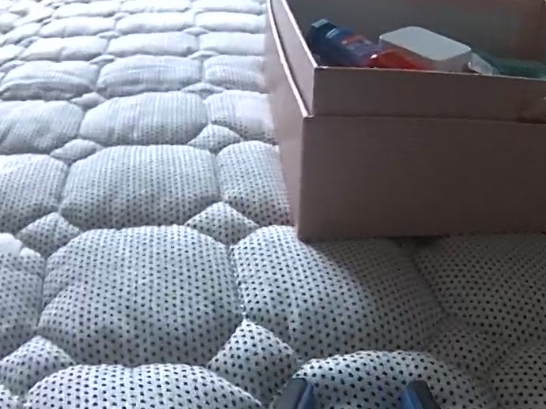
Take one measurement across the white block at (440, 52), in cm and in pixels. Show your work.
Physical span: about 4.9 cm
Endpoints: (387, 32), (470, 64)
Span in the image = sqrt((470 - 387)^2 + (64 - 32)^2) = 89 px
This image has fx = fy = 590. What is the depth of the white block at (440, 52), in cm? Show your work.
Depth = focal length * physical span / span in the image = 590 * 4.9 / 89 = 32.5 cm
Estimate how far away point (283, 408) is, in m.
0.123
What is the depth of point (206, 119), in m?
0.304
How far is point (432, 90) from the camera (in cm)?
20.2
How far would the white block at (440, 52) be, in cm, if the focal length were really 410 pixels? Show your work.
Depth = focal length * physical span / span in the image = 410 * 4.9 / 89 = 22.6 cm
